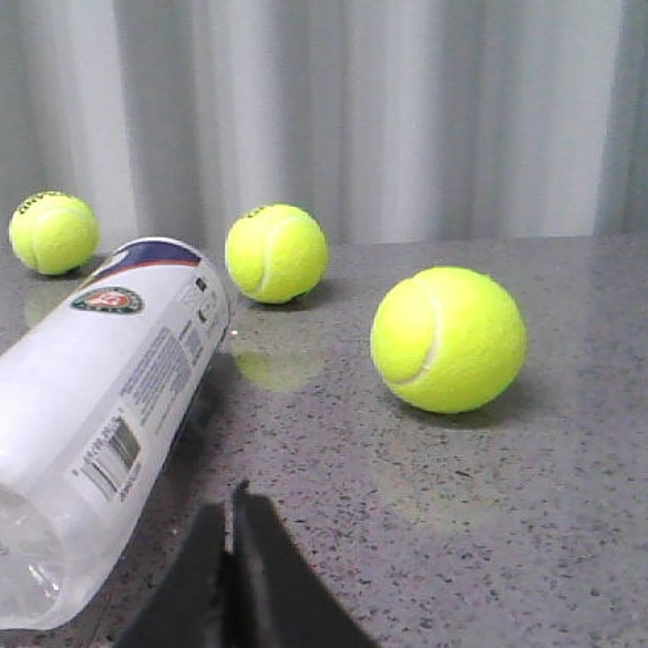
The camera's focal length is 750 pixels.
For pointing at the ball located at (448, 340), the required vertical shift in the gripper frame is down.
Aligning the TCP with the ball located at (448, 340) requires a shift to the right.
